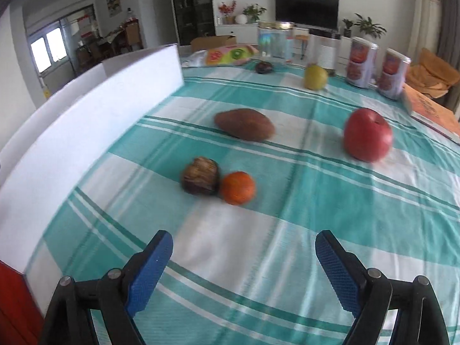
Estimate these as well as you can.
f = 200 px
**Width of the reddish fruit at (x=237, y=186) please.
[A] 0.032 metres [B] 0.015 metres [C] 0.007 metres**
[A]

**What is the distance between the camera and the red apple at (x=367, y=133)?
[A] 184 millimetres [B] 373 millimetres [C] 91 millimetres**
[A]

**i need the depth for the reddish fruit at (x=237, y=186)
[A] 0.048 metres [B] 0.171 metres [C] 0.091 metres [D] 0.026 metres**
[B]

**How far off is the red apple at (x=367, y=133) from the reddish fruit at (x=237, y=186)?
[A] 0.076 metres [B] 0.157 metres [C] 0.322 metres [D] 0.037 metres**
[B]

